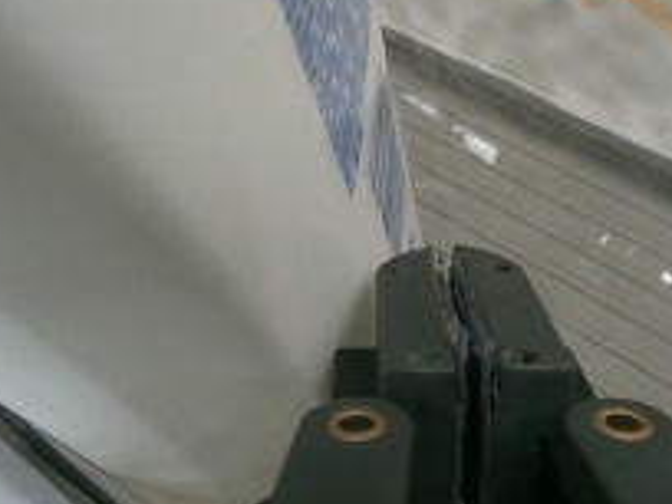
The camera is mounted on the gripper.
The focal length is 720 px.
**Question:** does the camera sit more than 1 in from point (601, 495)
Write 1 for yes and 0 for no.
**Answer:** 1

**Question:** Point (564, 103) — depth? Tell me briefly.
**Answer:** The distance between the lens and point (564, 103) is 8.0 in.

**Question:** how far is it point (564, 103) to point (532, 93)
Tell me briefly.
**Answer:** As the crow flies, point (564, 103) to point (532, 93) is 0.4 in.

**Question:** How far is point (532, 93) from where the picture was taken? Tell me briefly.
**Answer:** The distance from the camera to point (532, 93) is 8.2 in.

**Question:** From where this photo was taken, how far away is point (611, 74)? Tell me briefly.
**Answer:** The picture puts point (611, 74) at a depth of 7.3 in.

